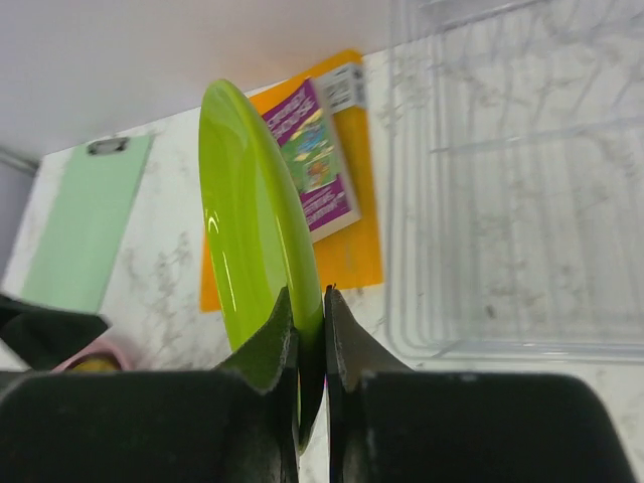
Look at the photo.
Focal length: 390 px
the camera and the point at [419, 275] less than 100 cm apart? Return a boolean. true
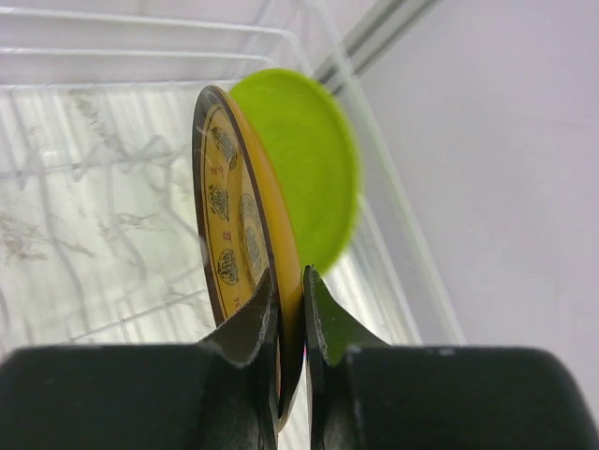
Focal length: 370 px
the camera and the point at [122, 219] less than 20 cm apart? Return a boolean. false
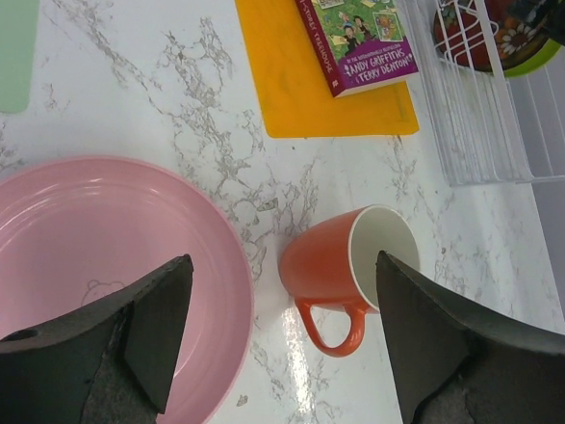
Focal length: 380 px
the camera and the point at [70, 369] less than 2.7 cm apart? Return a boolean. false
